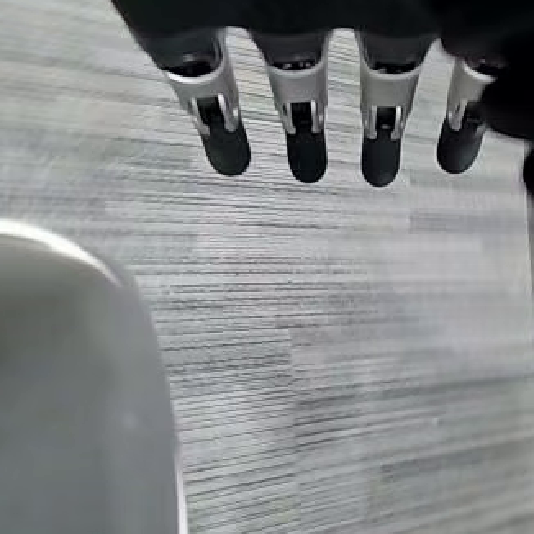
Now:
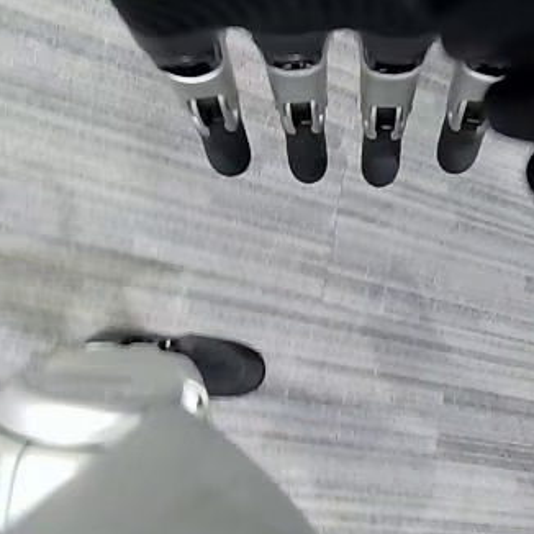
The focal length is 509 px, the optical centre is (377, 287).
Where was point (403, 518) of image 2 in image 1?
[392, 253]
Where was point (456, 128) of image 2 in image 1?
on the gripper
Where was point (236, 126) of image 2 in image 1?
on the gripper
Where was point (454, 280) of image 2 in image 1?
hidden
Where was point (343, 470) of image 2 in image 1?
[332, 217]
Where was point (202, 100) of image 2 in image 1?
on the gripper
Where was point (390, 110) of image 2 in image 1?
on the gripper
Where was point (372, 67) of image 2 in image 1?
on the gripper
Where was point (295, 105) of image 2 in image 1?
on the gripper
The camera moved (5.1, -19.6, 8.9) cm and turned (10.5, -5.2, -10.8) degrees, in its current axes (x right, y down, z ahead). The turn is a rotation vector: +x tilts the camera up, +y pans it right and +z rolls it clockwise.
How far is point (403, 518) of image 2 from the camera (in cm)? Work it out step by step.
In image 1: (392, 253)
Lens distortion: small
Corrected for the turn = (392, 253) rotated by (-10.5, 5.2, 10.8) degrees = (436, 354)
Disparity in y = 354 - 518 = -164 px
Pixels from centre = 354 - 287 = 67 px
Depth = (focal length · move down - pixels from centre · move ahead) / disparity = (509 · (-19.6) - 67 · 8.9) / (-164) = (-9976.4 - 596.3) / (-164) = -10572.7 / (-164) = 64.5 cm
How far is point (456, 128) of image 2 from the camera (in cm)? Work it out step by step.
In image 1: it moves with the camera, so can't triangulate
Estimated depth ≈ 16.4 cm
